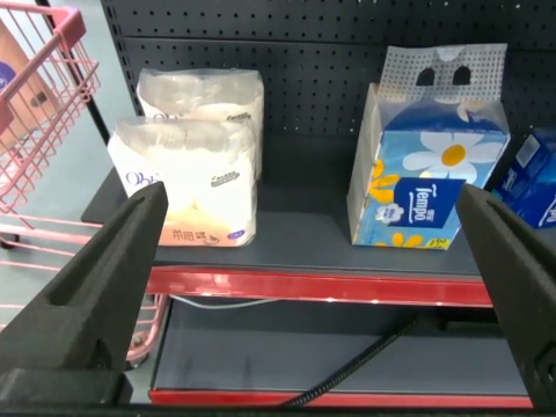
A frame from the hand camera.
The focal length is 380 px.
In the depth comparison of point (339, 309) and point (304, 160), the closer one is point (304, 160).
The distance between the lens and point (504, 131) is 385 mm.
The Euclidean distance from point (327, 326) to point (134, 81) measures 643 mm.
